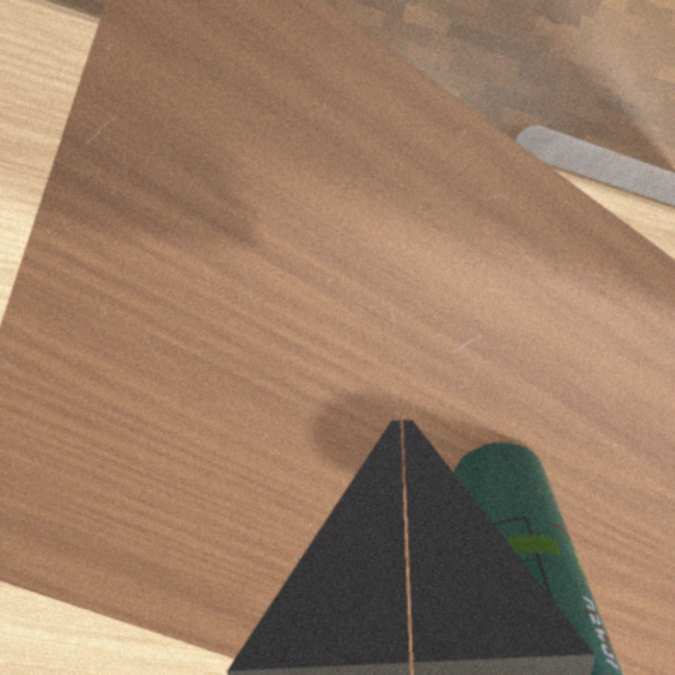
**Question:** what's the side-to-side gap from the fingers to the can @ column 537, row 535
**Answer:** Roughly 0.06 metres to the right.

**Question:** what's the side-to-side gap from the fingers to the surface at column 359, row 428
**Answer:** Roughly 0.02 metres to the left.

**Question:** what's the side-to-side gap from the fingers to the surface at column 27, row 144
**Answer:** Roughly 0.15 metres to the left.

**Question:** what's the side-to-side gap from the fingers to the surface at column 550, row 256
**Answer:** Roughly 0.07 metres to the right.

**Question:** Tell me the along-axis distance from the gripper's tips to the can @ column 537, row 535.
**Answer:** Roughly 0.04 metres.

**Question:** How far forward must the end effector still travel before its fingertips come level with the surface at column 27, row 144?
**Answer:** The surface at column 27, row 144 is 0.11 metres ahead.

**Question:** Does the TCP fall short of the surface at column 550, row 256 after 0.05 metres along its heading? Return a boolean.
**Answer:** True

